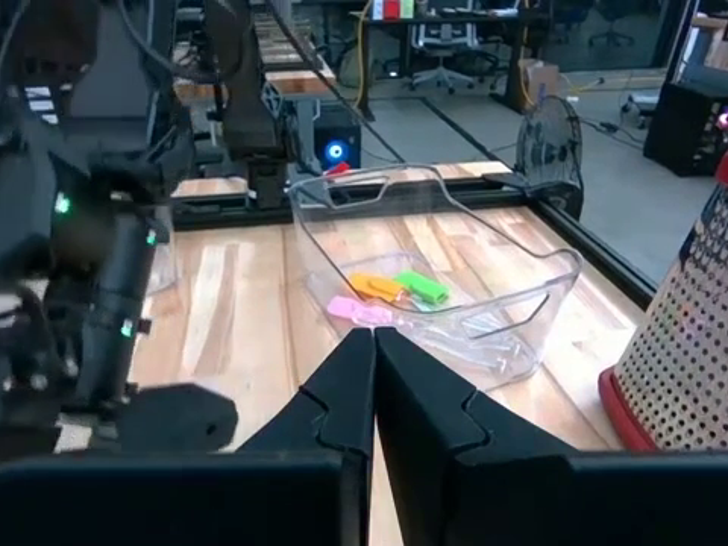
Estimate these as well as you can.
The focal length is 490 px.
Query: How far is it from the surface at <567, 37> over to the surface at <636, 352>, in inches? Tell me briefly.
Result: The real-world distance between the surface at <567, 37> and the surface at <636, 352> is approximately 205.5 in.
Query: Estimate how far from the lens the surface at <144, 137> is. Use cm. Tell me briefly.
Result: Along the camera's viewing axis, the surface at <144, 137> is 25.3 cm out.
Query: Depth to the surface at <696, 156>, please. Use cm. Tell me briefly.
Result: The surface at <696, 156> lies at roughly 307.2 cm from the camera.
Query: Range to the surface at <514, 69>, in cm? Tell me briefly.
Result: The range from the camera to the surface at <514, 69> is 458.8 cm.
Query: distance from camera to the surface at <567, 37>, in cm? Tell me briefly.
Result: Looking through the camera, the surface at <567, 37> is about 471.9 cm away.
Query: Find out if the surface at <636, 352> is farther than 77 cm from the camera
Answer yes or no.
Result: no
